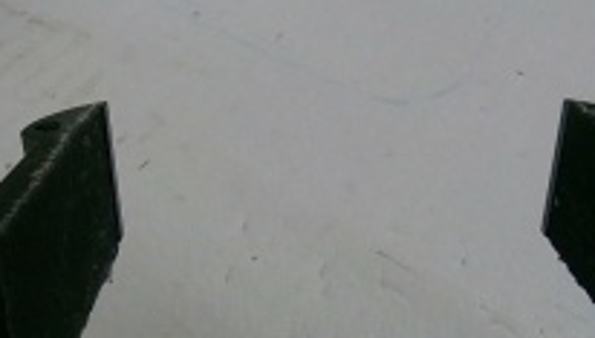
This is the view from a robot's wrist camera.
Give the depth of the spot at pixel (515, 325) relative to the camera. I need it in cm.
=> 18.4 cm
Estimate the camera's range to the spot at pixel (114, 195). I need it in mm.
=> 114 mm
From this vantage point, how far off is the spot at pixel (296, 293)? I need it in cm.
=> 18.5 cm
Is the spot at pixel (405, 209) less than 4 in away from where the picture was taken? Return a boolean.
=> False
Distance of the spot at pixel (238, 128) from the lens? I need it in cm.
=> 22.8 cm
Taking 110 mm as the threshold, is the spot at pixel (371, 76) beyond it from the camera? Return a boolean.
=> True
